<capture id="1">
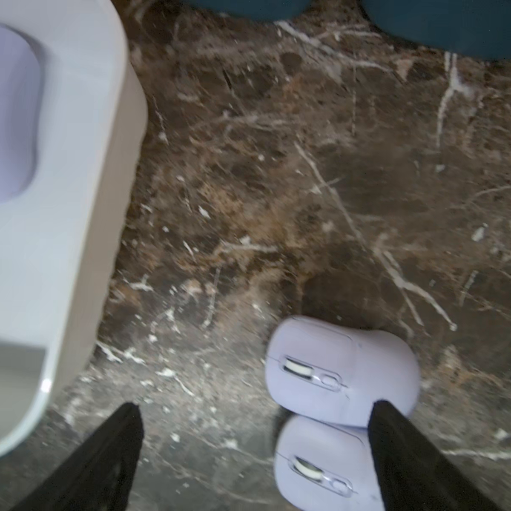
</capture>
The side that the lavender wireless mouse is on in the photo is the right.
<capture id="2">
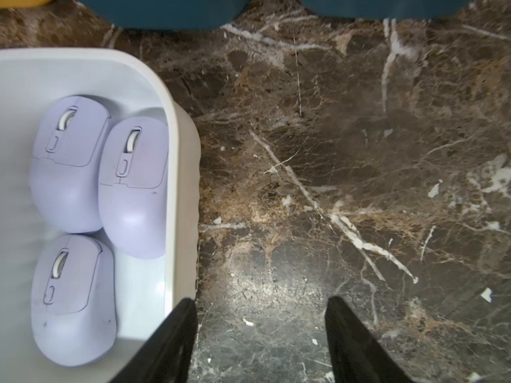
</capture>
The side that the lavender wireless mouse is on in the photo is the left.
